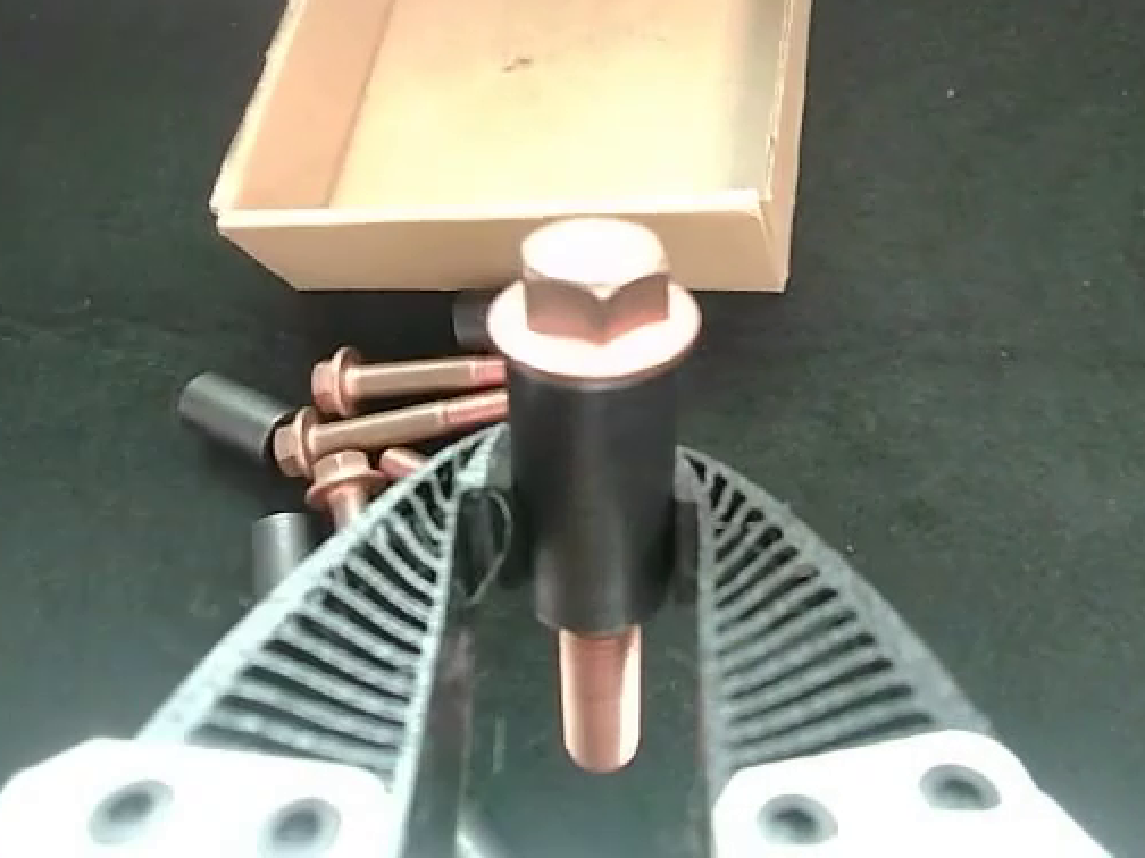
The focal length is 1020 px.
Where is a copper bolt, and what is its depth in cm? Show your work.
Pixel: (305, 439)
Edge pixels: (272, 452), (478, 392)
Span in the image = sqrt((478 - 272)**2 + (452 - 392)**2) = 215 px
Physical span ~ 5.7 cm
Distance from the camera = focal length * physical span / span in the image = 1020 * 5.7 / 215 = 27.0 cm
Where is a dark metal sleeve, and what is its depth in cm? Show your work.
Pixel: (591, 443)
Edge pixels: (516, 499), (671, 499)
Span in the image = 671 - 516 = 155 px
Physical span ~ 1.7 cm
Distance from the camera = focal length * physical span / span in the image = 1020 * 1.7 / 155 = 11.2 cm
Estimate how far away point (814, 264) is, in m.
0.28
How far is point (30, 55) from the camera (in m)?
0.41
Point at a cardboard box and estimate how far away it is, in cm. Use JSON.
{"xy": [553, 5], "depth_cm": 34.9}
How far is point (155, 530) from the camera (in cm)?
29.2
